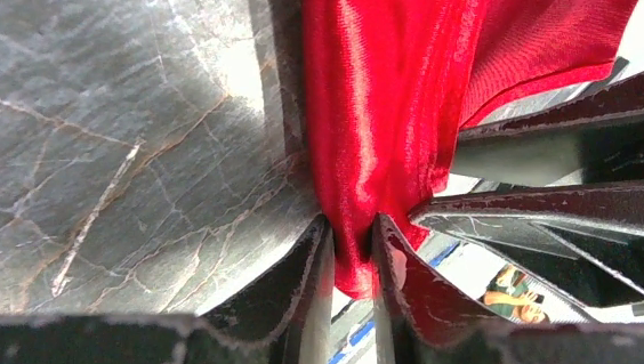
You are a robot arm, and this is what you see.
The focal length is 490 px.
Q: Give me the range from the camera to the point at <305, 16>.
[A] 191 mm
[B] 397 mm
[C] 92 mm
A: C
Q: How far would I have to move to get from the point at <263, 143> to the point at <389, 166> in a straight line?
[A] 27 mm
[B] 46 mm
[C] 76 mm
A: B
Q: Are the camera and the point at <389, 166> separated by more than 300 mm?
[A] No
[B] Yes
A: A
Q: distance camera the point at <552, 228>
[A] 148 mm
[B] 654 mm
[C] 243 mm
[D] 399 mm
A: A
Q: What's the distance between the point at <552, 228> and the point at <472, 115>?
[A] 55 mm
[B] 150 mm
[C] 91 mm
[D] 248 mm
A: A
